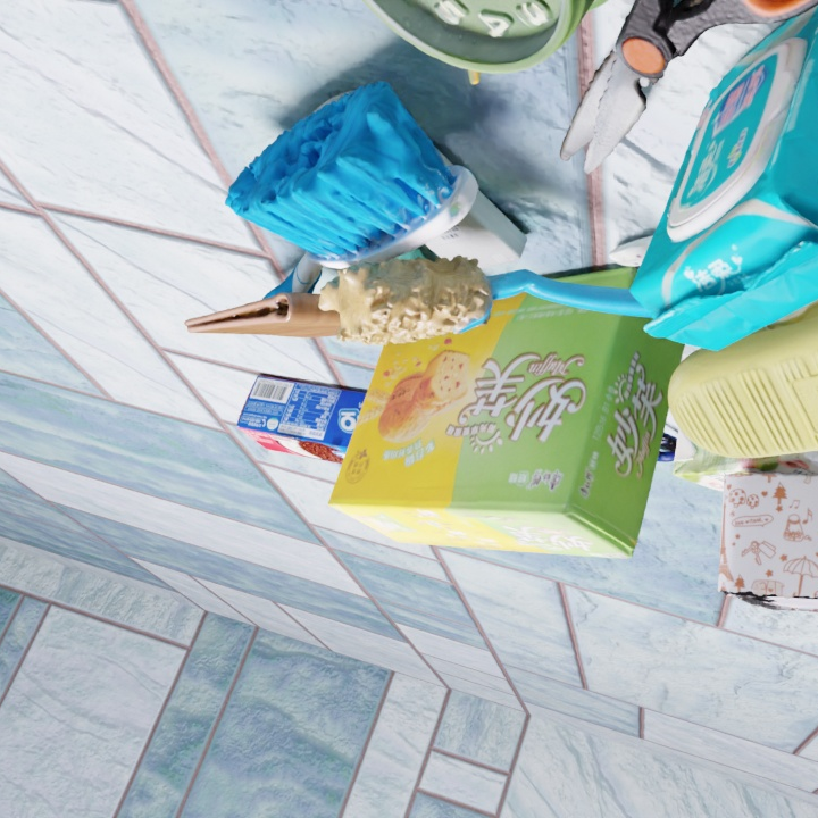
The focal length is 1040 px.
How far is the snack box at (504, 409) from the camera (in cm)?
65.7
